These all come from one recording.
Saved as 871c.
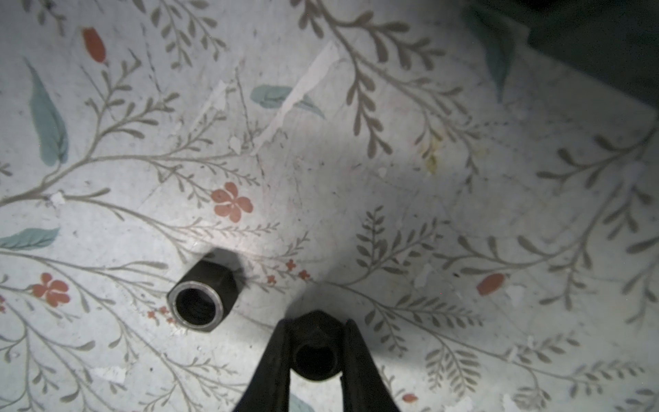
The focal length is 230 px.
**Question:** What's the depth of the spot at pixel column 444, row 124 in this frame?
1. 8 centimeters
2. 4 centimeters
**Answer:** 1.

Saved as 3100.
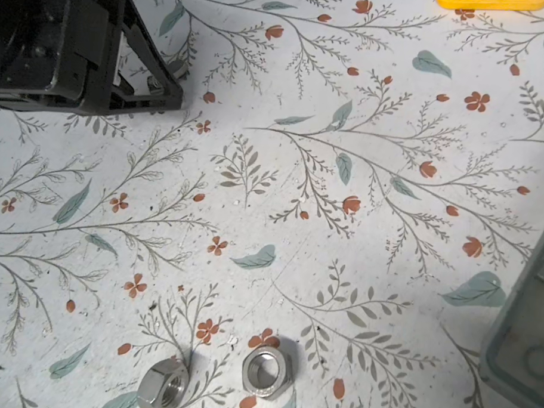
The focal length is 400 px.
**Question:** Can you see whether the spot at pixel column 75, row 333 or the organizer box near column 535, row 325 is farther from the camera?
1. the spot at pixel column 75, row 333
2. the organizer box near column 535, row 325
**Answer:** 1.

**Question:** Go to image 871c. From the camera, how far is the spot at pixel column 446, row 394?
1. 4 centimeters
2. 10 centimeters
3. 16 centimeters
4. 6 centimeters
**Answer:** 2.

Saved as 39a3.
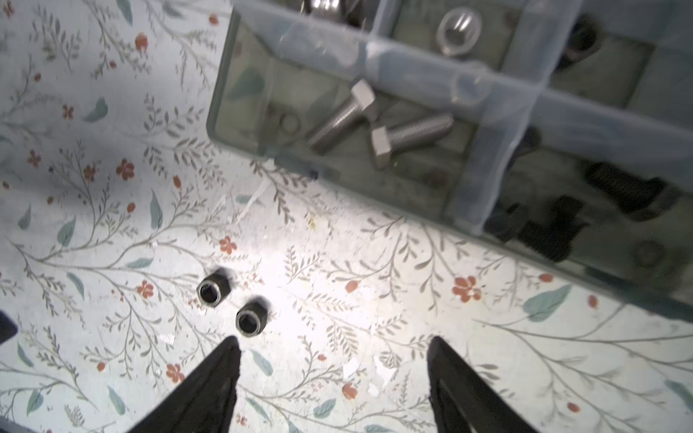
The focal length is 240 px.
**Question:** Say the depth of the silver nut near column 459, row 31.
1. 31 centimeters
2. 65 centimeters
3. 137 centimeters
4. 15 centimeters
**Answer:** 4.

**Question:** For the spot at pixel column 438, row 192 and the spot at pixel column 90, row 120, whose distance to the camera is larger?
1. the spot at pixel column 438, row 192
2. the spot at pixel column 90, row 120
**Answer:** 2.

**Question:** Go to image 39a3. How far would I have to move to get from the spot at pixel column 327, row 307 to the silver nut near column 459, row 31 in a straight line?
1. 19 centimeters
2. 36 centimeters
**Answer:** 1.

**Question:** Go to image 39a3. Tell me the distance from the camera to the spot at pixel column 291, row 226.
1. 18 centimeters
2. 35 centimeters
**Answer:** 1.

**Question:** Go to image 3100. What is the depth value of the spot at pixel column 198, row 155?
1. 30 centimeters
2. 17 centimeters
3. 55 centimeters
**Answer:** 1.

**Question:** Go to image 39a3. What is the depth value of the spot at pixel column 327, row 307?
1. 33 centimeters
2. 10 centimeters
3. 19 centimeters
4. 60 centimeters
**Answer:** 3.

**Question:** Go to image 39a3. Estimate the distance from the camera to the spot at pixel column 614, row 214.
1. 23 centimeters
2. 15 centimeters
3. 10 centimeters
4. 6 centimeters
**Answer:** 2.

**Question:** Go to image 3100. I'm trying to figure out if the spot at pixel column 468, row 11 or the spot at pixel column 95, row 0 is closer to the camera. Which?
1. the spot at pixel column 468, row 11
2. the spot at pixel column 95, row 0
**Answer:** 2.

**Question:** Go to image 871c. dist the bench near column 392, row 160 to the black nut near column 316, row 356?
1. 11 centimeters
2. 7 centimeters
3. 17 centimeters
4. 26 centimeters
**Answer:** 2.

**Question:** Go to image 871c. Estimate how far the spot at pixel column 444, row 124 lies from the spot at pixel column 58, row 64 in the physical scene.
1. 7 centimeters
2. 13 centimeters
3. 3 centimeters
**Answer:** 2.

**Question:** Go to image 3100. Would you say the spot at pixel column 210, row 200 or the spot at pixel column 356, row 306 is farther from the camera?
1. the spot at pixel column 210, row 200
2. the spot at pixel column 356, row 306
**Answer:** 1.

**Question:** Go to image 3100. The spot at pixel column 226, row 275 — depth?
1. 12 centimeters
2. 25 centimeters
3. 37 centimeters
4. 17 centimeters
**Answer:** 2.

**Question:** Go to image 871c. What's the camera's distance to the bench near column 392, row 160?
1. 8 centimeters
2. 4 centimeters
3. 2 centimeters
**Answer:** 1.

